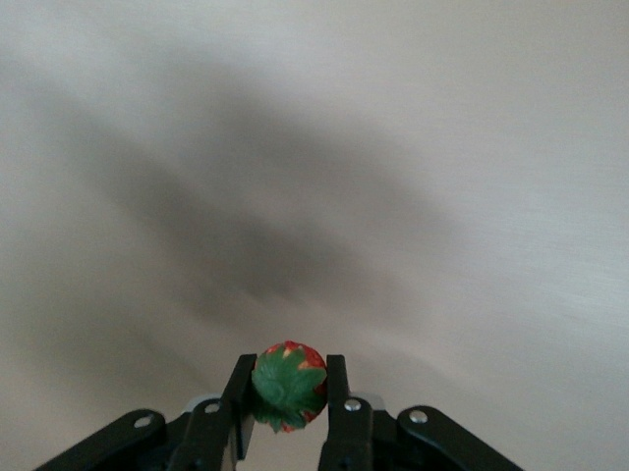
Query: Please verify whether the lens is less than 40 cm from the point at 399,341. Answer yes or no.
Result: Yes
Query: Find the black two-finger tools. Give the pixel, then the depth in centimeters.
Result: 344,432, 10.1 cm
